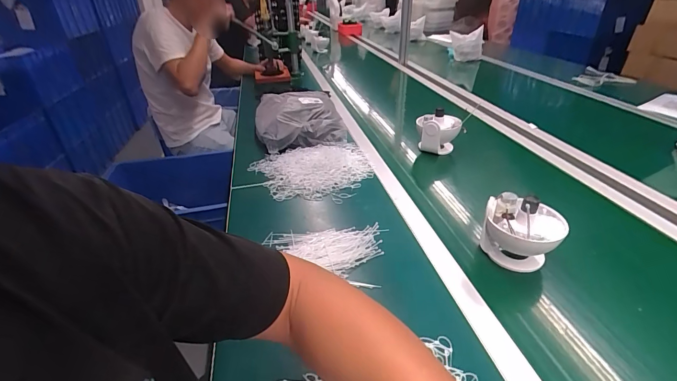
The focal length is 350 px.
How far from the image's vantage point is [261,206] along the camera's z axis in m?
0.739

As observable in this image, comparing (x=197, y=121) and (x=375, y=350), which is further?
(x=197, y=121)

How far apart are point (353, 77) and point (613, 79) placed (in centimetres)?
166.3

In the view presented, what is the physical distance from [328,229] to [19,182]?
1.623ft

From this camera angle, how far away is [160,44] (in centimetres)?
114.7

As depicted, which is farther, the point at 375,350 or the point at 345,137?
the point at 345,137

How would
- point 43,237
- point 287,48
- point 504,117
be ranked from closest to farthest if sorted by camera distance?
point 43,237
point 504,117
point 287,48

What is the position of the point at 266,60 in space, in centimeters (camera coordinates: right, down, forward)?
(-28.8, -52.1, 137.9)

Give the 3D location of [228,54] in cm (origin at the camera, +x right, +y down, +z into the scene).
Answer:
(-49.4, -60.7, 154.4)

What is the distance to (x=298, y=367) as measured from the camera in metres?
0.425

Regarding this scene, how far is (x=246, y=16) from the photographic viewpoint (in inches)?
77.91

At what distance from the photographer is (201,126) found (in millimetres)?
1421

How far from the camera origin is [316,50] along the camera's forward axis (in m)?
2.003

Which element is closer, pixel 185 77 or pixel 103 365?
pixel 103 365

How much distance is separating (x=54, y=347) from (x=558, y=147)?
1104 millimetres

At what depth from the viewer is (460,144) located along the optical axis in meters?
0.919

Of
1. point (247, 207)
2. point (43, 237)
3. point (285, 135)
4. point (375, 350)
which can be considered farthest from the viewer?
point (285, 135)

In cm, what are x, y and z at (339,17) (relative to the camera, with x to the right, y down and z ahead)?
(0.9, -125.6, 251.2)

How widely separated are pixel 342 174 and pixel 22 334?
66.8 cm

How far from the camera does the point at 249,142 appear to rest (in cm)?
120.4

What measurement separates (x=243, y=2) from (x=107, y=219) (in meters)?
2.163

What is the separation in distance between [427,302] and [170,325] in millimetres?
358

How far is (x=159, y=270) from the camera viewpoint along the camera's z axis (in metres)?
0.234
